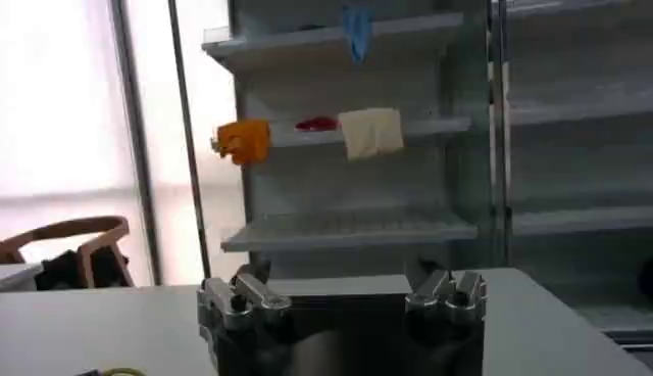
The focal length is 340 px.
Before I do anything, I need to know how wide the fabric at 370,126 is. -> Approximately 18.7 cm.
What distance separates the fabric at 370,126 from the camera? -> Close to 111.5 cm.
